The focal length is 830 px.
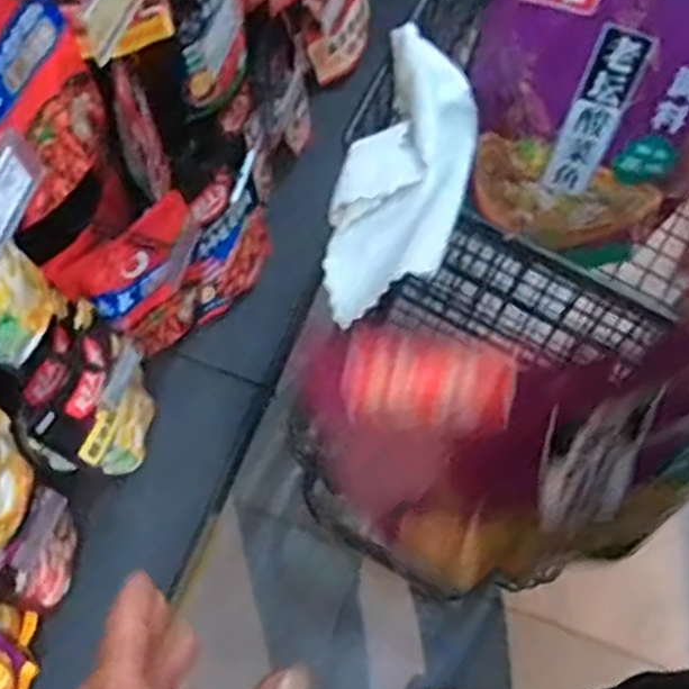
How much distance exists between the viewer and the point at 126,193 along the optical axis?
1.034 metres

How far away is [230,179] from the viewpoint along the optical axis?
1.129m

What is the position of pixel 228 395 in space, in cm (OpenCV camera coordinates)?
(-18.4, 8.1, 129.5)

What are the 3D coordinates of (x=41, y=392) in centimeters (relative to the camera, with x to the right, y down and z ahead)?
(-34.7, 5.6, 92.4)

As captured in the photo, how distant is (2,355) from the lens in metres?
0.738

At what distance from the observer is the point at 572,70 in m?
0.617

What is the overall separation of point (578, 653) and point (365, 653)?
330 millimetres

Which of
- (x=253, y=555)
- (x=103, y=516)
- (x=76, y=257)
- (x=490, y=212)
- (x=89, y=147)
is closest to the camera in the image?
(x=490, y=212)

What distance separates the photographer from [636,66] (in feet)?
1.967

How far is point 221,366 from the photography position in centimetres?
128.5

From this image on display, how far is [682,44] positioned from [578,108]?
0.077 metres

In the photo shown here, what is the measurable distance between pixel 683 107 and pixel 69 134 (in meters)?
0.548

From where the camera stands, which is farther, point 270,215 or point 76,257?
point 270,215

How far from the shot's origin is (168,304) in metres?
1.085

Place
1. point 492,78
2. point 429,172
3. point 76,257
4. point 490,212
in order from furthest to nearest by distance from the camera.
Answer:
1. point 76,257
2. point 490,212
3. point 492,78
4. point 429,172

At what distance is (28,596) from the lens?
0.921 metres

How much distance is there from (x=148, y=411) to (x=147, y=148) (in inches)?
13.48

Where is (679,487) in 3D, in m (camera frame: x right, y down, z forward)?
(0.142, 0.061, 0.355)

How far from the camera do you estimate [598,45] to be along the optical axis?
1.947 ft

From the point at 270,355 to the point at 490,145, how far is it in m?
0.723

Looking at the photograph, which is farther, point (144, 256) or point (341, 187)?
point (144, 256)

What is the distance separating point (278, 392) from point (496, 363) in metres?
1.078

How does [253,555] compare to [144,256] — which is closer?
[144,256]
